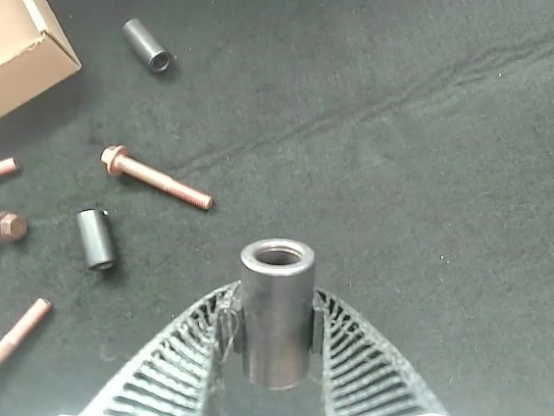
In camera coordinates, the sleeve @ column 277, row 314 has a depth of 116 mm.
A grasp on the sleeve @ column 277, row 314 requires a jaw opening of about 19 mm.
